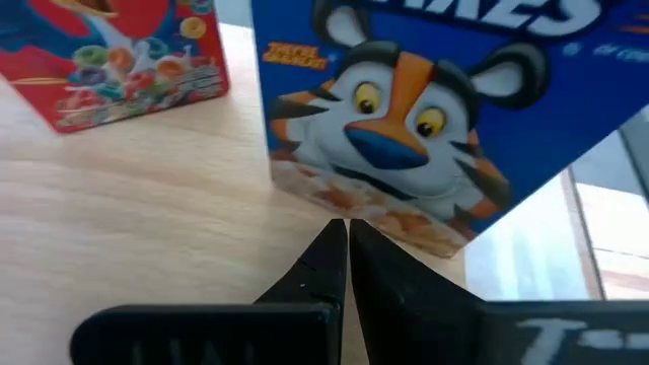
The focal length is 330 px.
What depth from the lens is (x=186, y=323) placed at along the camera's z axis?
1.35 inches

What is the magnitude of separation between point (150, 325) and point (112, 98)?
0.125 meters

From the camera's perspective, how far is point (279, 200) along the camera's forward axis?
12.5cm

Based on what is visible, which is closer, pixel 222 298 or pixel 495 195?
pixel 495 195

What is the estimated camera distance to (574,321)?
35 mm

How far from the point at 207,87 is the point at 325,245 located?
9.7 centimetres

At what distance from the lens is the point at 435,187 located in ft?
0.286

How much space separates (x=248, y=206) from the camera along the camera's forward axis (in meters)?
0.123

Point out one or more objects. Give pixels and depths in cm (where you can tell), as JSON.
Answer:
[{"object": "blue box", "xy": [407, 121]}, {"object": "red box", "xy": [112, 61], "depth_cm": 11.9}]

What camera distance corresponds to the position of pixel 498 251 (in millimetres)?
119

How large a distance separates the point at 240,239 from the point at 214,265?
12mm

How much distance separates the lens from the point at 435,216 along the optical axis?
9.8 cm

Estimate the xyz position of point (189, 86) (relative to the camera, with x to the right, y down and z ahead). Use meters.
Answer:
(-0.056, -0.040, 0.139)

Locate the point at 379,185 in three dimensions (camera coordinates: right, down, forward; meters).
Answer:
(0.017, 0.001, 0.097)

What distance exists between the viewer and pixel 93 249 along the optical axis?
11.0 centimetres

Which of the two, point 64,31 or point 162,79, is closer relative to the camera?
point 64,31

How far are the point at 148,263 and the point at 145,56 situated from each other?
0.075m

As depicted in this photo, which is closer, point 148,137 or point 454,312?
point 454,312
